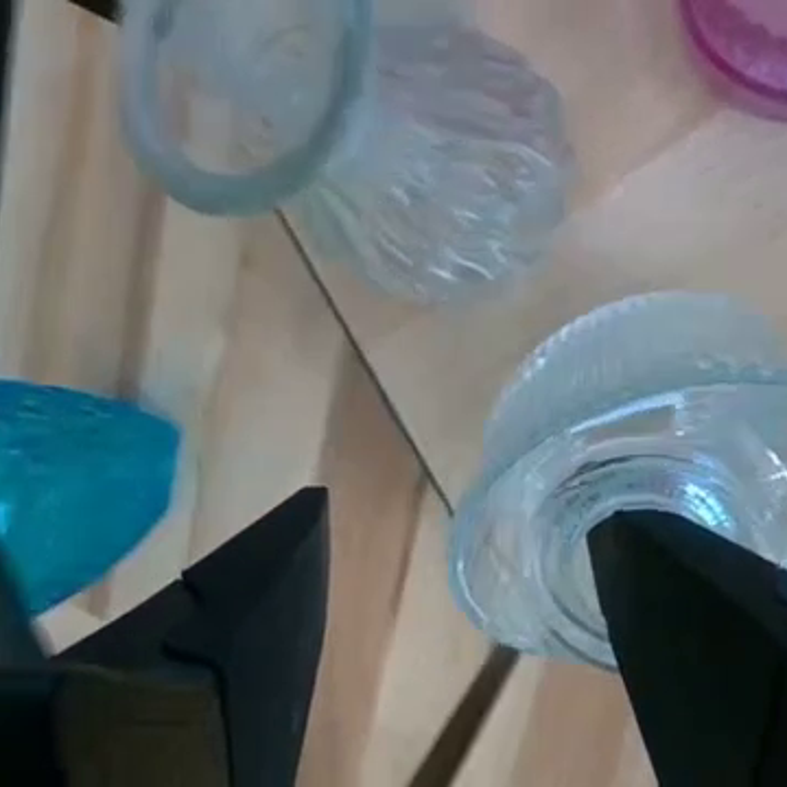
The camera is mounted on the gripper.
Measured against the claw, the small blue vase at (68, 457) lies left.
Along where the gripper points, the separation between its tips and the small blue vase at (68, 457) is 12 centimeters.
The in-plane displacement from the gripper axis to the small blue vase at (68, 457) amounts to 12 centimeters to the left and 5 centimeters down.
